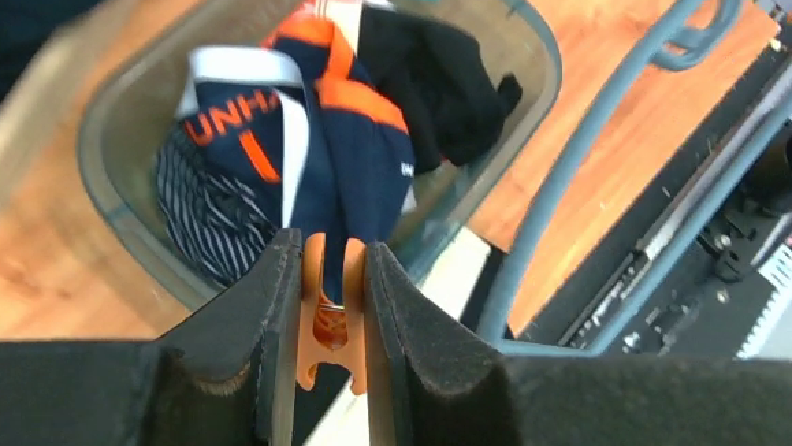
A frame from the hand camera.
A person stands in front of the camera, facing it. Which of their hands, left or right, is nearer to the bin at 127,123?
Right
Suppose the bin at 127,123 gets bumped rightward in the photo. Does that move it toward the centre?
Yes
